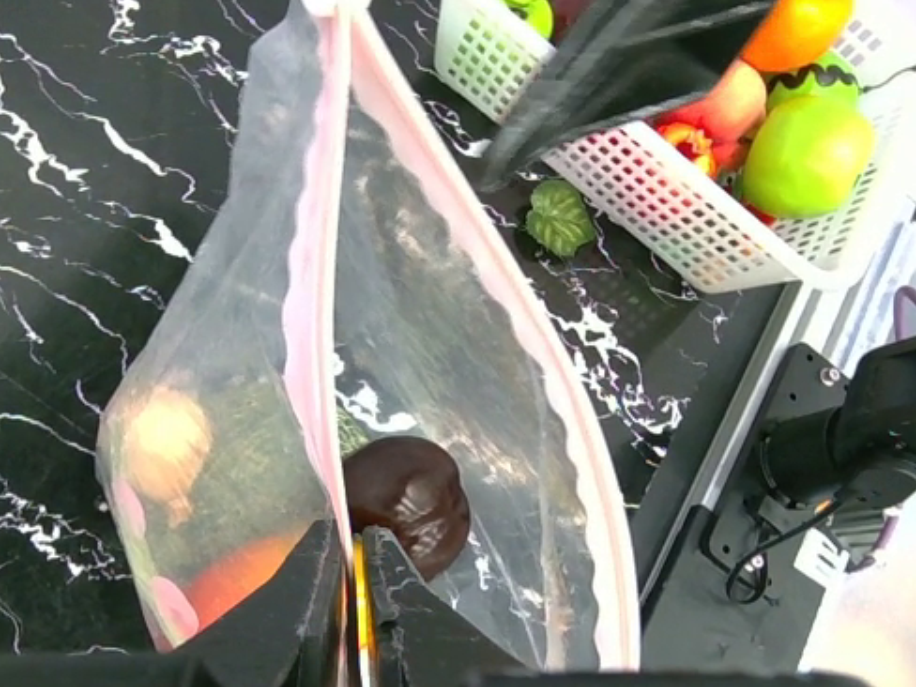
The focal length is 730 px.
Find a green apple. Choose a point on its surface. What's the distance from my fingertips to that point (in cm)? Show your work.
Where the fingertips would meet: at (353, 545), depth ~ 14.9 cm
Green apple: at (813, 147), depth ~ 48.0 cm
Ahead = object depth - fingertip depth = 48.0 - 14.9 = 33.1 cm
Right of the fingertips ~ 30.1 cm
Down from the fingertips ~ -22.0 cm
Distance = sqrt(ahead**2 + right**2 + down**2) = sqrt(33.1**2 + 30.1**2 + (-22.0)**2) = 49.9 cm
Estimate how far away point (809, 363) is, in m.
0.56
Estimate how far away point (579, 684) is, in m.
0.04
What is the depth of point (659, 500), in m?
0.52
